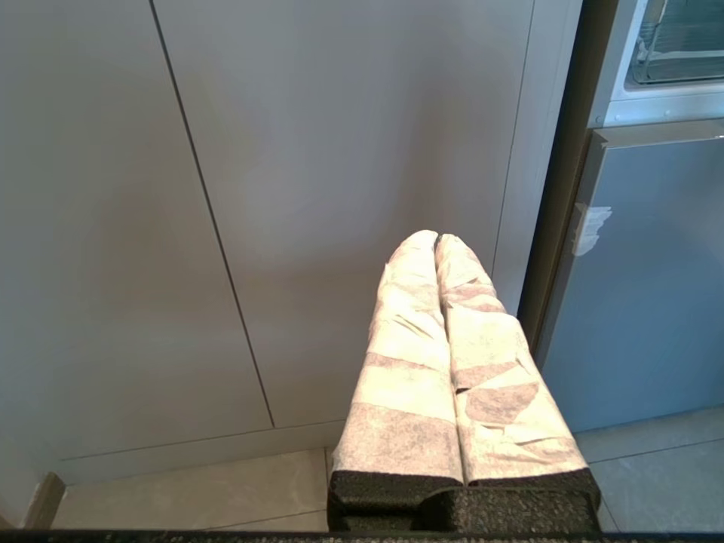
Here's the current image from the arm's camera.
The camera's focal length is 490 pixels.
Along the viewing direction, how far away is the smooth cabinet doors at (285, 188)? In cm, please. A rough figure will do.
Estimated at 72 cm.

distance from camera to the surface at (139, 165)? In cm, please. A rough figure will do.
The surface at (139, 165) sits about 66 cm away.

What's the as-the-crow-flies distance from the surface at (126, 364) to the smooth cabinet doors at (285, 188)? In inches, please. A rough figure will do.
Best guess: 18 in.

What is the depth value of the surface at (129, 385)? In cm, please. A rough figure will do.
93 cm, roughly.

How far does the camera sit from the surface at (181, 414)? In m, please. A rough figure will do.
Estimated at 1.01 m.

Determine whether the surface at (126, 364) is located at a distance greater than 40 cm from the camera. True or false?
true

